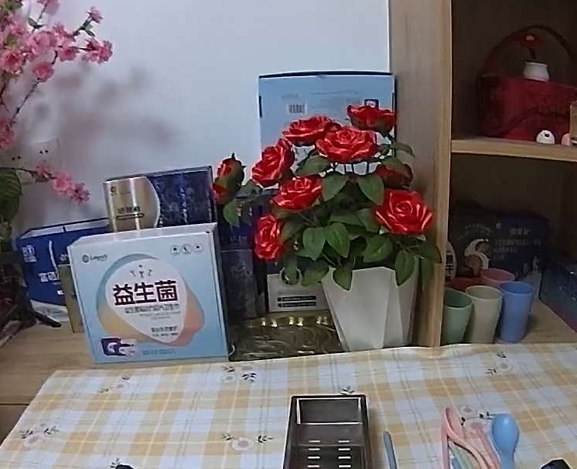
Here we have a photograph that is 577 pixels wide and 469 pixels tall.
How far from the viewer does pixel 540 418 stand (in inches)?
21.99

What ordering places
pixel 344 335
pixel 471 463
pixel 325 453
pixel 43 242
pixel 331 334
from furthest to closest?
pixel 43 242 → pixel 331 334 → pixel 344 335 → pixel 325 453 → pixel 471 463

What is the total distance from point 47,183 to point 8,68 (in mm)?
394

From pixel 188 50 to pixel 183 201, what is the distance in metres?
0.364

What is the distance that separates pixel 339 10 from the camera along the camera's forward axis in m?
0.969

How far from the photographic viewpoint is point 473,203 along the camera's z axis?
3.248 feet

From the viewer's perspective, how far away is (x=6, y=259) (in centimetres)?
100.2

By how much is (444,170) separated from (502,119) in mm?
313

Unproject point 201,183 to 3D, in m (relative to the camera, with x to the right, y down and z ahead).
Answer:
(-0.165, -0.098, 0.895)

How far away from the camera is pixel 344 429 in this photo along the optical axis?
58.1 centimetres

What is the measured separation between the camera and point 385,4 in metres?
0.960

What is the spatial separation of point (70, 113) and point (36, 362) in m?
0.569

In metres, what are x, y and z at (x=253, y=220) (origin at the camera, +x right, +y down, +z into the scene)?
(-0.070, -0.029, 0.970)

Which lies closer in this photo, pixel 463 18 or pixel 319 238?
pixel 319 238

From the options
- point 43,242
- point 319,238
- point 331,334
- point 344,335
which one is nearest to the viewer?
point 319,238

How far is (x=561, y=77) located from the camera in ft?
3.027

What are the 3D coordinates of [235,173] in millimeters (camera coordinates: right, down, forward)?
(-89, -103, 791)

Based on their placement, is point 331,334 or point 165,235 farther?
point 331,334

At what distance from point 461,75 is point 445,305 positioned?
0.527m

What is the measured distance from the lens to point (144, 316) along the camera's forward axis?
0.835 metres

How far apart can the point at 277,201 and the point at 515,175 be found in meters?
0.657

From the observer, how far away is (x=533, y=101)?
2.741 feet

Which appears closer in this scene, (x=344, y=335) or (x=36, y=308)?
(x=344, y=335)
